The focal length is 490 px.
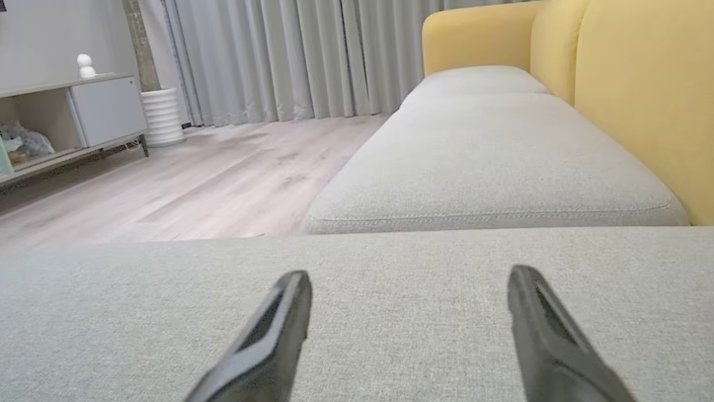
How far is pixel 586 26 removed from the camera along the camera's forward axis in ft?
4.54

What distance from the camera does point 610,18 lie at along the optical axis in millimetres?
1126

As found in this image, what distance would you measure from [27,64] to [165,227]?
1.65 metres

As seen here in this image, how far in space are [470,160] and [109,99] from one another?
2.68m

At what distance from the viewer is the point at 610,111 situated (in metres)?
1.09

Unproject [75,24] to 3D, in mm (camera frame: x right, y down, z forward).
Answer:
(-1668, -1045, 3131)

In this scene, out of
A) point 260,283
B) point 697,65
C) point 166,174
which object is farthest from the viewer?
point 166,174

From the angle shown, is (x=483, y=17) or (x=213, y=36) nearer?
(x=483, y=17)

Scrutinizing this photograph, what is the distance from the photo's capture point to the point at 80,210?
7.200 ft

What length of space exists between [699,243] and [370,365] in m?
0.31

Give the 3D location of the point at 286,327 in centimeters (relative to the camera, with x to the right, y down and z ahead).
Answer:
(-1.3, 2.3, 8.8)

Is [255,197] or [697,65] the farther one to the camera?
[255,197]

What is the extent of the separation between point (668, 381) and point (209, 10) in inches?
167.05

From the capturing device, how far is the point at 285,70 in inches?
157.20

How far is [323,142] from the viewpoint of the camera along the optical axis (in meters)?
2.99

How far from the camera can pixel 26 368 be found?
337mm

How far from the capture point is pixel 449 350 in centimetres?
28.4
